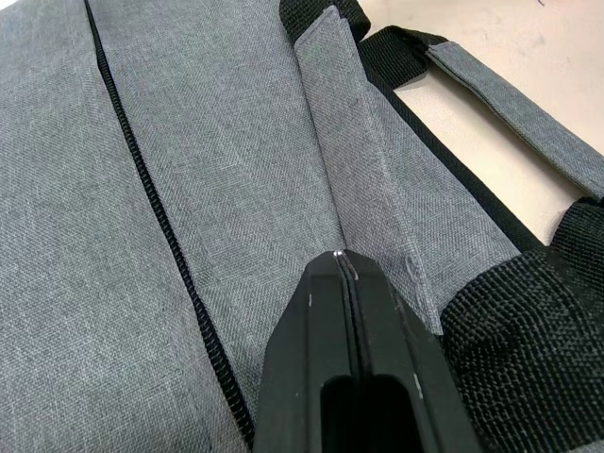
Q: Is the spot at (438, 79) at less than 300mm from the camera?
A: Yes
Q: What's the camera's distance to the black zipper @ (159, 214)? Tell me briefly.
A: About 106mm from the camera.
Q: Which is at a greater distance from the camera, the spot at (348, 86) or the spot at (4, 410)? Tell me briefly.
A: The spot at (348, 86), I'd say.
Q: Range to the spot at (105, 182)? Answer in a sentence.
A: The depth is 111mm.
